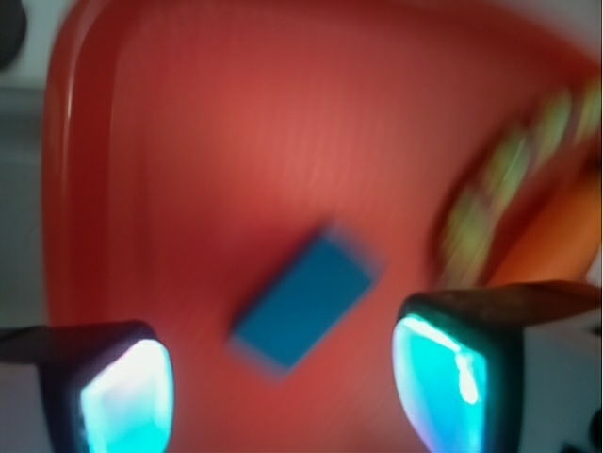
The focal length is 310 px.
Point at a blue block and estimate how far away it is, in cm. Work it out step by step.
Location: (327, 278)
Edges: (255, 353), (352, 253)
Span in pixels = √((352 - 255)² + (353 - 253)²) = 139 px
Physical span ≈ 5.7 cm
Depth = focal length × physical span / span in pixels = 310 × 5.7 / 139 = 12.7 cm
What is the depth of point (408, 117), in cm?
12.3
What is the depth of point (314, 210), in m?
0.13
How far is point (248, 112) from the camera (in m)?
0.12
